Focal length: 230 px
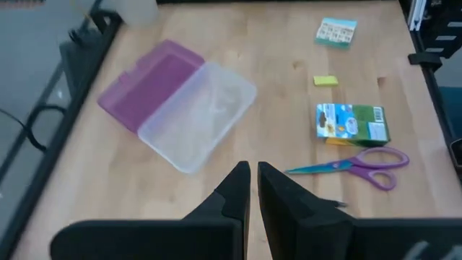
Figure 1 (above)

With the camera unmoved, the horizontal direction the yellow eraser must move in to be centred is left.
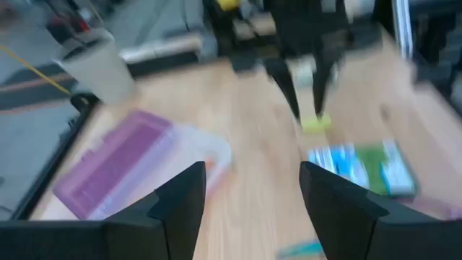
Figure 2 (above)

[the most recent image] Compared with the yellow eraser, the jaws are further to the left in the image.
